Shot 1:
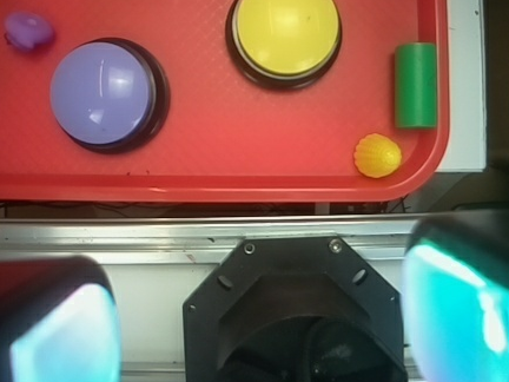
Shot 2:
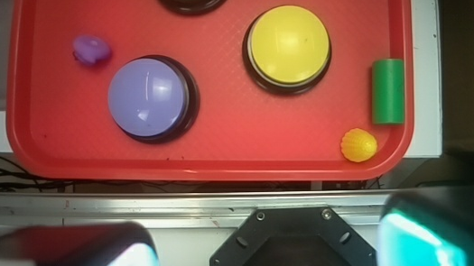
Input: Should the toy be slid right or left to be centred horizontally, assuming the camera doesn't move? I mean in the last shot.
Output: Right.
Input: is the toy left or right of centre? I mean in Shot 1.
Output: Left.
